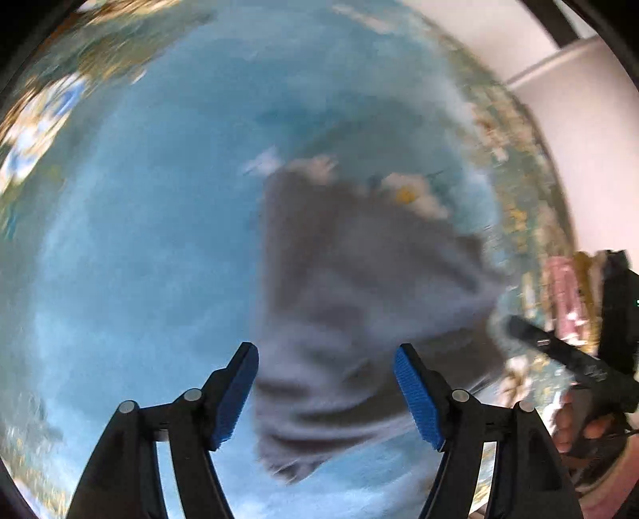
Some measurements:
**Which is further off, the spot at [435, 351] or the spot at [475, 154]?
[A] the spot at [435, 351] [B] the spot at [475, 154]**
B

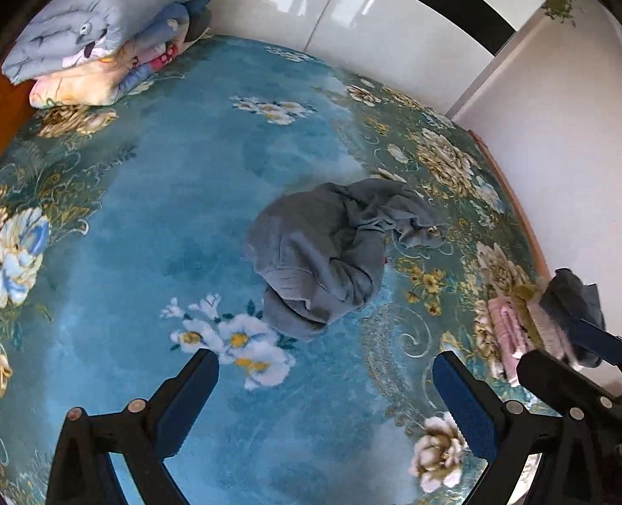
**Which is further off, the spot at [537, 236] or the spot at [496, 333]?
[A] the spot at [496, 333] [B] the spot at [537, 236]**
B

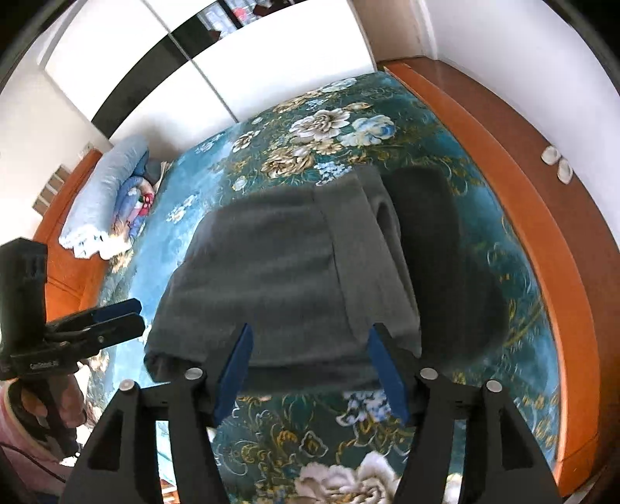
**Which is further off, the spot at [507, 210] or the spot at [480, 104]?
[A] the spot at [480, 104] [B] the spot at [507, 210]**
A

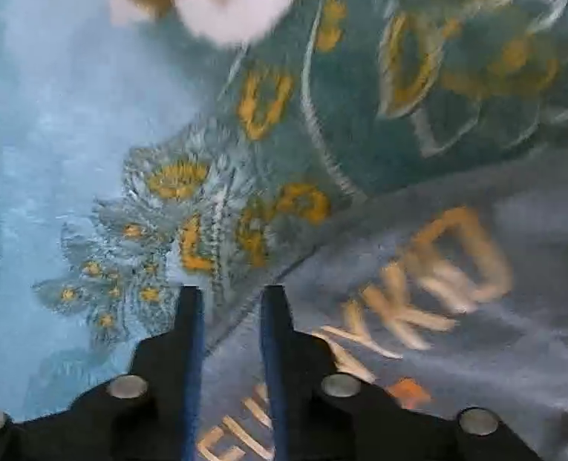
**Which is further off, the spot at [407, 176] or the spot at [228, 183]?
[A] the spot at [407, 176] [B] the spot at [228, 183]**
B

